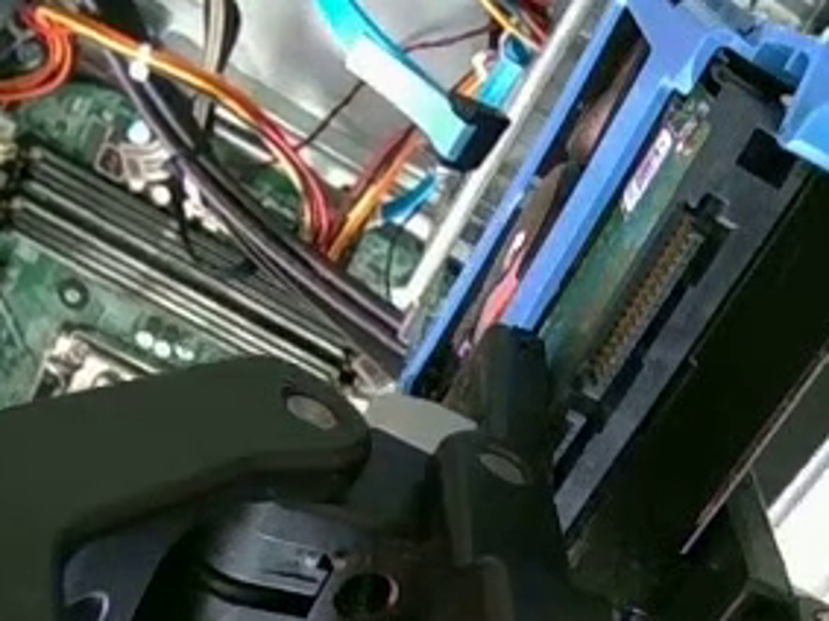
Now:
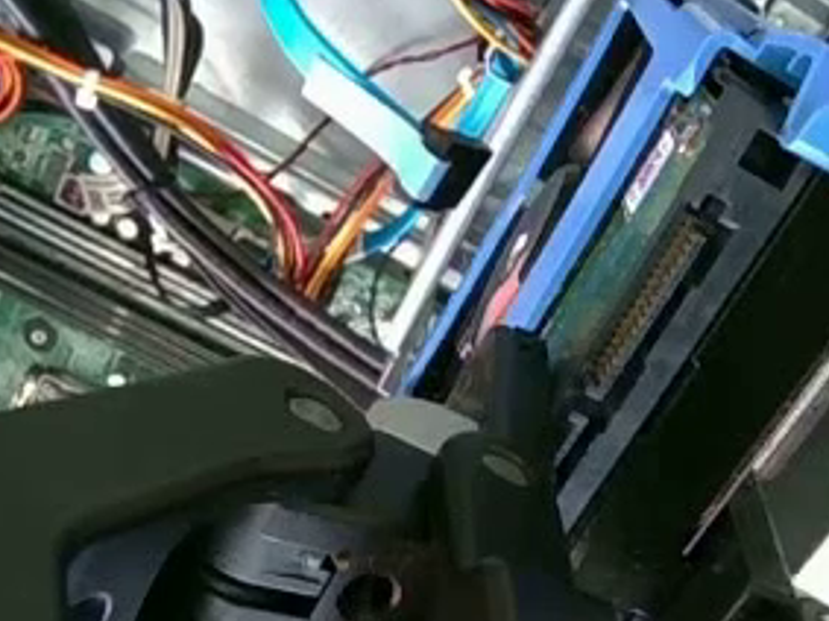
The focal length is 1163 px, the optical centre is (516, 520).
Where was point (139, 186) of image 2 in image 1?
[179, 152]
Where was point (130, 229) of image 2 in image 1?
[163, 196]
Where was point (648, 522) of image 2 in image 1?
moved
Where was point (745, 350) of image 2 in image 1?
moved
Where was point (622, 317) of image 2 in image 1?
moved
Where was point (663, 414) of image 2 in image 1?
moved
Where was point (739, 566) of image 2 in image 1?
on the gripper
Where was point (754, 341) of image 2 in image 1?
moved
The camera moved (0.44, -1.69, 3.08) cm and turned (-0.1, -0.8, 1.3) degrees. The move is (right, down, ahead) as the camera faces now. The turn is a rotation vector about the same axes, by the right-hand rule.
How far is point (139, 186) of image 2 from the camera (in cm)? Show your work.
In image 1: (179, 152)
Lens distortion: small
With the camera's turn undone = (179, 152) rotated by (0.1, 0.8, -1.3) degrees = (188, 159)
Shift in x = 188 − 139 = 49 px
Pixels from centre = 188 − 516 = -328 px
Depth = (focal length × move right − pixels from centre × move ahead) / shift = (1163 × 0.44 − (-328) × 3.08) / 49 = (511.72 − (-1010.24)) / 49 = 1521.96 / 49 = 31.1 cm
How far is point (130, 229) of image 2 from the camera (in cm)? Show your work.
In image 1: (163, 196)
Lens distortion: small
With the camera's turn undone = (163, 196) rotated by (0.1, 0.8, -1.3) degrees = (173, 203)
Shift in x = 173 − 130 = 43 px
Pixels from centre = 173 − 516 = -343 px
Depth = (focal length × move right − pixels from centre × move ahead) / shift = (1163 × 0.44 − (-343) × 3.08) / 43 = (511.72 − (-1056.44)) / 43 = 1568.16 / 43 = 36.5 cm
